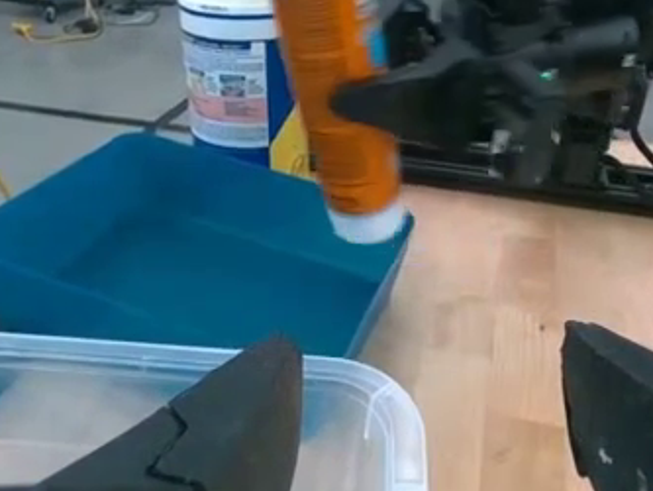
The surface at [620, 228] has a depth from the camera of 0.569 m.
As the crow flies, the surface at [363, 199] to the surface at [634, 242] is 0.321 m.
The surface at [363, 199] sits 0.356 m from the camera.
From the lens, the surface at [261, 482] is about 0.081 m away.
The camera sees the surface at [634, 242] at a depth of 0.551 m.
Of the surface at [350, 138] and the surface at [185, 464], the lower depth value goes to the surface at [185, 464].
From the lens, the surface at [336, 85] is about 0.311 m away.
